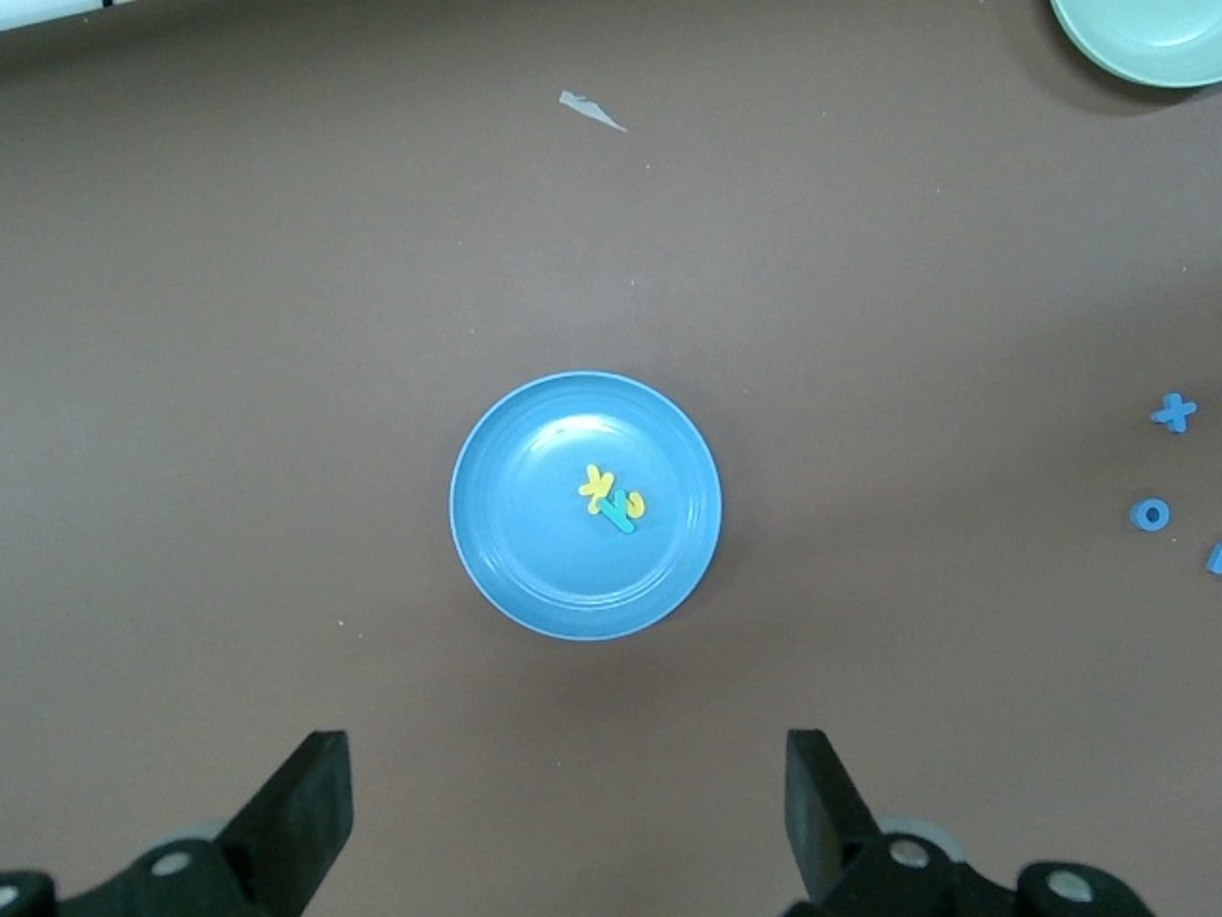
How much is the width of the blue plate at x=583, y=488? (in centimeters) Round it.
Approximately 20 centimetres
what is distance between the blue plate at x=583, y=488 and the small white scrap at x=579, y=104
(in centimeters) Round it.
Approximately 28 centimetres
